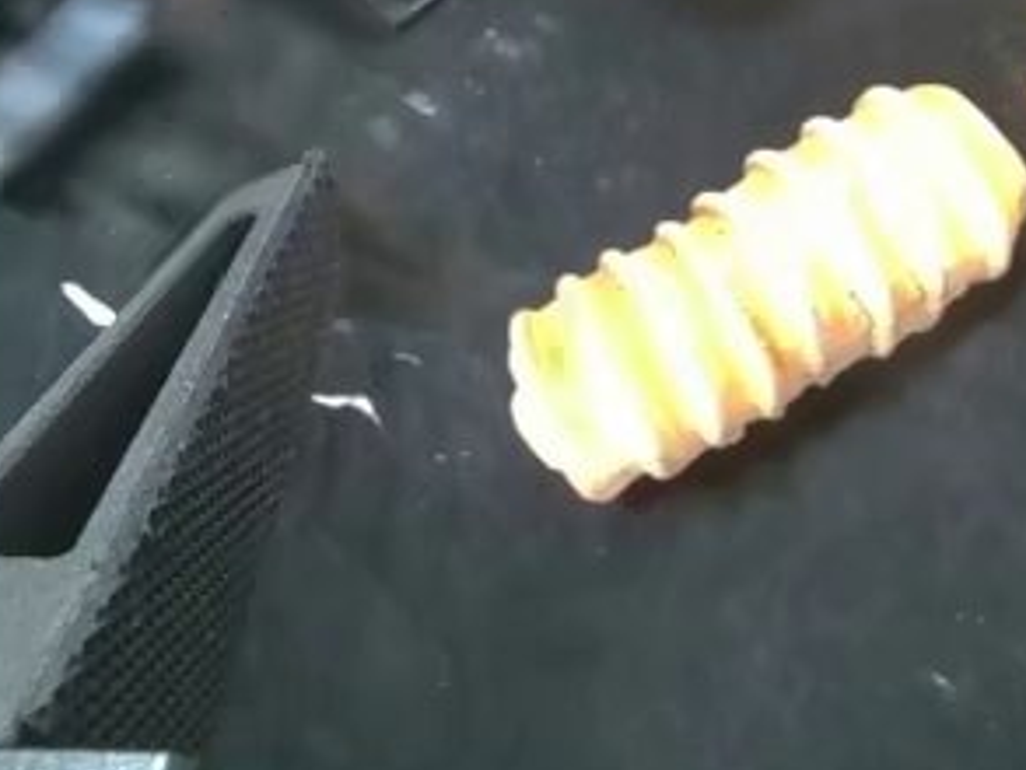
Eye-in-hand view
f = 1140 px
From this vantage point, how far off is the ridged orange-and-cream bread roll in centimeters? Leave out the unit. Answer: 28.5
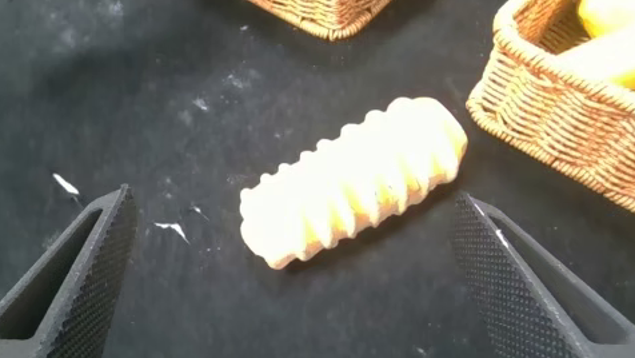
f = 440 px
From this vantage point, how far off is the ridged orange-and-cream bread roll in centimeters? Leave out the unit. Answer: 24.9
